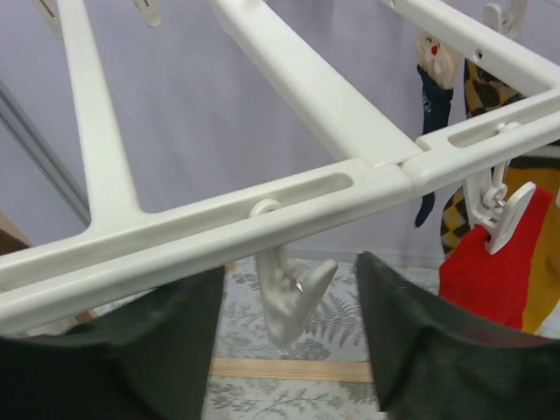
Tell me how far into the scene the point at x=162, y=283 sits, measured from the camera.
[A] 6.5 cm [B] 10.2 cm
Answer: B
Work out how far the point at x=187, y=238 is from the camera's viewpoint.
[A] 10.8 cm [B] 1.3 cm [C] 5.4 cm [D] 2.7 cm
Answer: A
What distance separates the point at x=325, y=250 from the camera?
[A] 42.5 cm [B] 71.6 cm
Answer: B
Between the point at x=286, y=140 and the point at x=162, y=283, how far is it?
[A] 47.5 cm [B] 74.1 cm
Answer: A
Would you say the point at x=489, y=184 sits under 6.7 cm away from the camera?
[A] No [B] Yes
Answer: A
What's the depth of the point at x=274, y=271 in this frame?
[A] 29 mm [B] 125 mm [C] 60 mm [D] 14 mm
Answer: B
